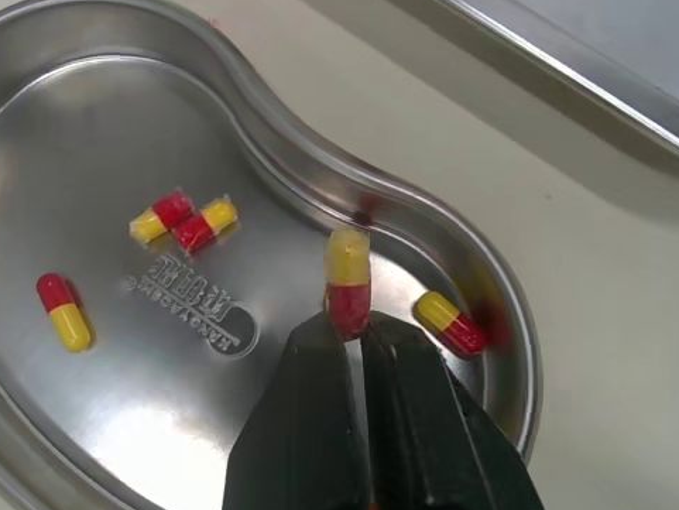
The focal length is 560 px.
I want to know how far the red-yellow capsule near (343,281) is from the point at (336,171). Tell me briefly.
approx 5.1 centimetres

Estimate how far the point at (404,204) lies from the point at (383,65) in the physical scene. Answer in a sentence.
I get 5.8 centimetres.

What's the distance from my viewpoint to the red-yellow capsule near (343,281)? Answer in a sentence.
It's about 9.7 centimetres away.

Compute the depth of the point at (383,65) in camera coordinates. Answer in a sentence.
It's about 17.6 centimetres away.

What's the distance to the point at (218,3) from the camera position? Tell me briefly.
Maybe 18.0 centimetres.

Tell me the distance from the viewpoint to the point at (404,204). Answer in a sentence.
It's about 14.1 centimetres away.

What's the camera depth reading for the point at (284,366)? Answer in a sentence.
The point at (284,366) sits about 8.0 centimetres away.

